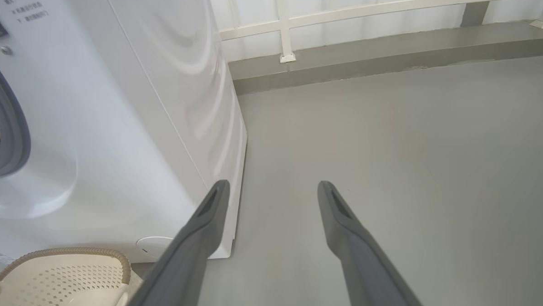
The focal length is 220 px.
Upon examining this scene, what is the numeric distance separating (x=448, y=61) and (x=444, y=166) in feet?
1.925

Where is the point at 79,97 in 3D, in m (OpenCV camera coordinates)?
(-0.179, -0.052, 0.197)

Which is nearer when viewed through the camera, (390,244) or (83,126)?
(83,126)

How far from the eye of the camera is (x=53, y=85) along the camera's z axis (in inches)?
7.39

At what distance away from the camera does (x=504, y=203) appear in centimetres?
41.5

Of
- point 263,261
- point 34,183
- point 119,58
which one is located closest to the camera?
point 119,58

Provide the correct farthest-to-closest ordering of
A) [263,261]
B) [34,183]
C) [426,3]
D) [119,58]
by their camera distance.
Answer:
1. [426,3]
2. [263,261]
3. [34,183]
4. [119,58]

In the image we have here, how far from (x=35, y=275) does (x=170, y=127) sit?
42.7 centimetres

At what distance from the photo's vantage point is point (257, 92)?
0.925 metres

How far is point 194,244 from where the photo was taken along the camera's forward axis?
0.217 ft

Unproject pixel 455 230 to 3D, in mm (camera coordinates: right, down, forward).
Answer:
(328, 140, 398)

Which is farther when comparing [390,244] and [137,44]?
[390,244]

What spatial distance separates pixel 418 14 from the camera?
3.037 ft

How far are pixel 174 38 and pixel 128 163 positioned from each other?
17.8 centimetres

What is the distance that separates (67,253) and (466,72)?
121.0 centimetres

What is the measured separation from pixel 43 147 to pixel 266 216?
0.387m

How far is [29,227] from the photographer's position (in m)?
0.354

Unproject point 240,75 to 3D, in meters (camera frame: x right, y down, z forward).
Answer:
(-0.132, -0.320, 0.908)

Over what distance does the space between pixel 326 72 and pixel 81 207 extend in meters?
0.846

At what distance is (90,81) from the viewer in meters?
0.187

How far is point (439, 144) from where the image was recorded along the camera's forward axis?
553mm

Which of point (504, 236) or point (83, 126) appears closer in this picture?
point (83, 126)

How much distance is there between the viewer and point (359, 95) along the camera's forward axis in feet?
2.571
